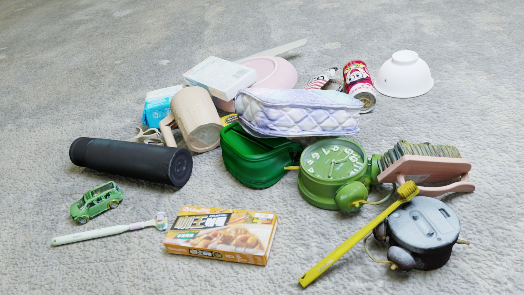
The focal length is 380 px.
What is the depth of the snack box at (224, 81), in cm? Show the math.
Edges: (182, 75), (257, 79)
Physical span across the view ≈ 15.5 cm
Span in the image = √((257 - 182)² + (79 - 75)²) = 75 px
Distance = focal length × physical span / span in the image = 380 × 15.5 / 75 = 78.5 cm
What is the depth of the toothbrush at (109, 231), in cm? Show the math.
Edges: (52, 239), (168, 222)
Physical span across the view ≈ 18.5 cm
Span in the image = √((168 - 52)² + (239 - 222)²) = 117 px
Distance = focal length × physical span / span in the image = 380 × 18.5 / 117 = 60.1 cm
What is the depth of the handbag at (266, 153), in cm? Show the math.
Edges: (220, 133), (298, 159)
Physical span across the view ≈ 14.5 cm
Span in the image = √((298 - 220)² + (159 - 133)²) = 82 px
Distance = focal length × physical span / span in the image = 380 × 14.5 / 82 = 67.2 cm
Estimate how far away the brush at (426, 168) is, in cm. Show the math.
Edges: (377, 177), (475, 188)
Physical span across the view ≈ 13.8 cm
Span in the image = √((475 - 377)² + (188 - 177)²) = 99 px
Distance = focal length × physical span / span in the image = 380 × 13.8 / 99 = 53.0 cm
